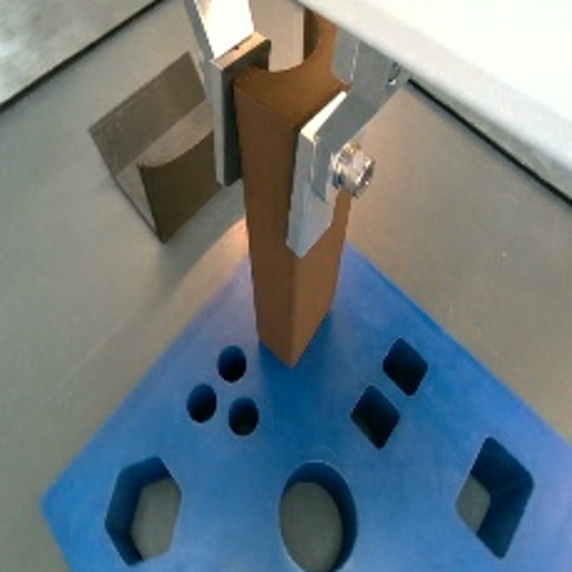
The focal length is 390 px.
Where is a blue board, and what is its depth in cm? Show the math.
Location: (384, 411)
Endpoints: (110, 419), (538, 419)
Size in the image = 538 − 110 = 428 px
Physical size ≈ 25.7 cm
Depth = focal length × physical size ÷ size in the image = 390 × 25.7 ÷ 428 = 23.4 cm
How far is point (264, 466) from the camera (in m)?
0.224
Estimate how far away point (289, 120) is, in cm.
12.3
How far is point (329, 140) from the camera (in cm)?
11.2
